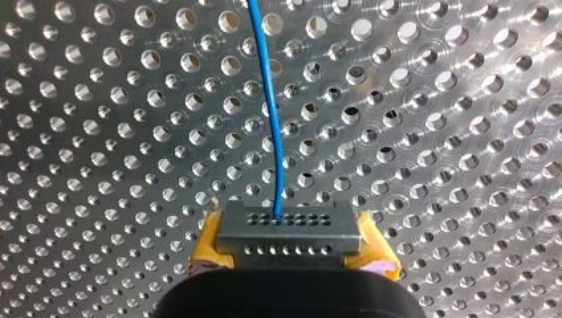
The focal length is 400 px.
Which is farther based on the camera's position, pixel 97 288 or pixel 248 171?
pixel 97 288

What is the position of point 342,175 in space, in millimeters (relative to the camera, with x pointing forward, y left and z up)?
(214, -32, -3)

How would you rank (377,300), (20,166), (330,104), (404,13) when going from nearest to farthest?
1. (377,300)
2. (404,13)
3. (330,104)
4. (20,166)

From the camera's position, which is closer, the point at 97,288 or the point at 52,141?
the point at 52,141

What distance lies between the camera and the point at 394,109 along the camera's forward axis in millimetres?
192

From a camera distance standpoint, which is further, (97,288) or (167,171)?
(97,288)

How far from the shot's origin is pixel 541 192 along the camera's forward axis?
203 mm

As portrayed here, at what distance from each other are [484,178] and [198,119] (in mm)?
150

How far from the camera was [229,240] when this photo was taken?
11.4 centimetres

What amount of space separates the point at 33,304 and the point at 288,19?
11.53 inches

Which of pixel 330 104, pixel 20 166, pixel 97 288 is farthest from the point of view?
pixel 97 288

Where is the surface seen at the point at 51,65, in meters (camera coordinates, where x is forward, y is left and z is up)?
(0.206, 0.119, 0.054)

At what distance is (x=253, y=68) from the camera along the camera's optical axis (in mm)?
191

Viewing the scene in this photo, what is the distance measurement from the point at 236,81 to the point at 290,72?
0.090 ft

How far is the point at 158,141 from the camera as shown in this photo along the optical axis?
22.0cm

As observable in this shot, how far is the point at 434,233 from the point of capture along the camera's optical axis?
0.226 metres

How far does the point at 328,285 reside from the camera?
0.266 ft

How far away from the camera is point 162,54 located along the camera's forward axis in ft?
0.638

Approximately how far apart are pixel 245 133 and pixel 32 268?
0.201 m

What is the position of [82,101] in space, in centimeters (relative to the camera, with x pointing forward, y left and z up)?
(21.3, 10.6, 3.7)

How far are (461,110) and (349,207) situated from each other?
0.095m

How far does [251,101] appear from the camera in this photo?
0.200 metres

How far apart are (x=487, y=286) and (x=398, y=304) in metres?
0.194
